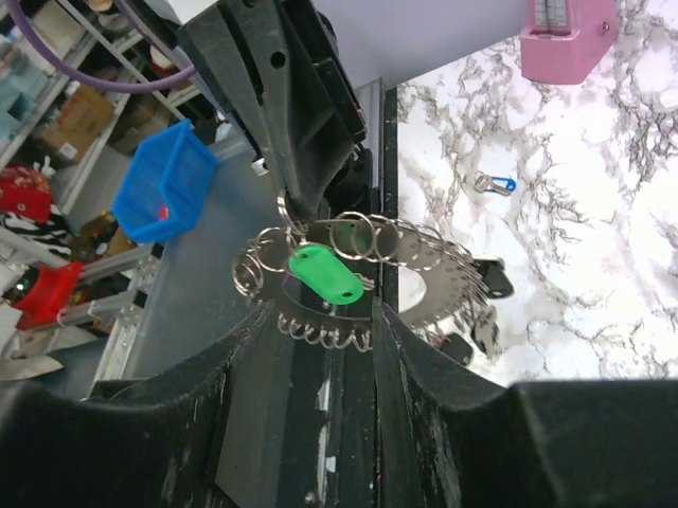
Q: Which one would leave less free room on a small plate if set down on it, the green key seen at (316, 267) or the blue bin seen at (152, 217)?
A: The blue bin.
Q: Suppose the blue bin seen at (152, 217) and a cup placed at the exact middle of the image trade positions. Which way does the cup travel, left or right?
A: Left.
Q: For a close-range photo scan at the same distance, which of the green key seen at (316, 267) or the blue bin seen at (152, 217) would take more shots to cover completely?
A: The blue bin.
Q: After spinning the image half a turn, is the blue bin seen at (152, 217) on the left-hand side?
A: No.
